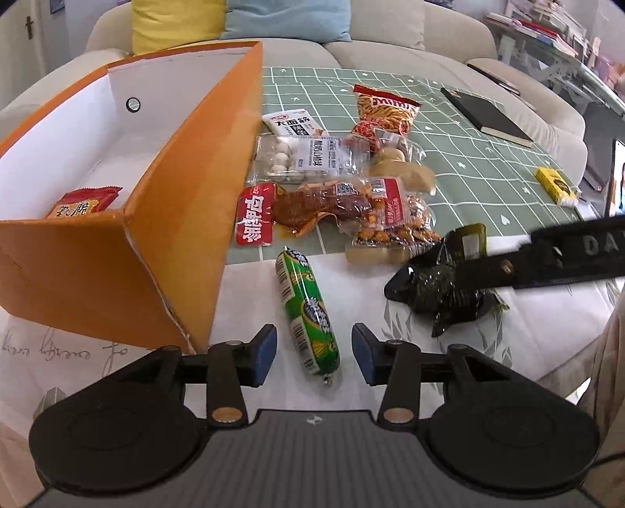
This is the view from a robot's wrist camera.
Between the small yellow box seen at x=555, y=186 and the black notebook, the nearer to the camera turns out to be the small yellow box.
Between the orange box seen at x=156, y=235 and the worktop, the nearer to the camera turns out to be the orange box.
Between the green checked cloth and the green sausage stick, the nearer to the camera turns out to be the green sausage stick.
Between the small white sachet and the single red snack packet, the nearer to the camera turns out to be the single red snack packet.
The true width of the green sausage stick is 2.2 cm.
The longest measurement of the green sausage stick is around 8.8 cm.
